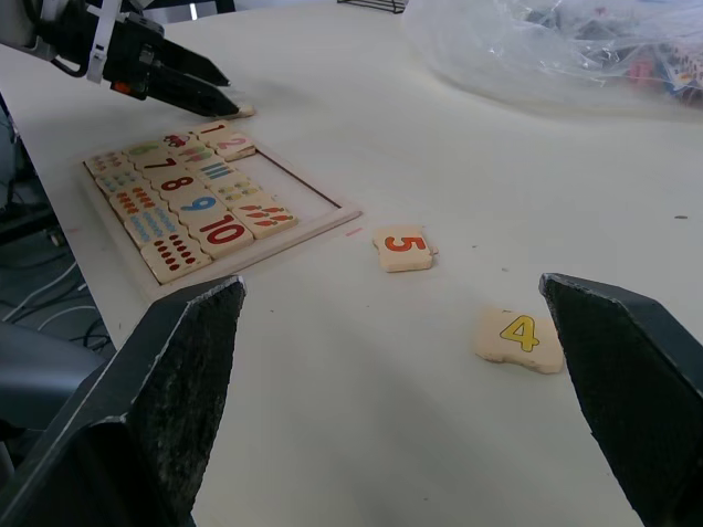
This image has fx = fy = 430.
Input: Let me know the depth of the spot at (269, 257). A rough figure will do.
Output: 23 centimeters
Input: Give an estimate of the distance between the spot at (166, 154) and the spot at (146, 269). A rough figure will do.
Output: 14 centimeters
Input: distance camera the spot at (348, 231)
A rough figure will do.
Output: 25 centimeters
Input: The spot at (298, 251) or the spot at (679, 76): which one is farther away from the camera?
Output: the spot at (679, 76)
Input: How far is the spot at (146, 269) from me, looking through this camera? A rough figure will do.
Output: 22 centimeters
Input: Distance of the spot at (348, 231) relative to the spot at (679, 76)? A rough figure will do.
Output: 35 centimeters
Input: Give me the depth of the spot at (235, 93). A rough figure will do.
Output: 45 centimeters
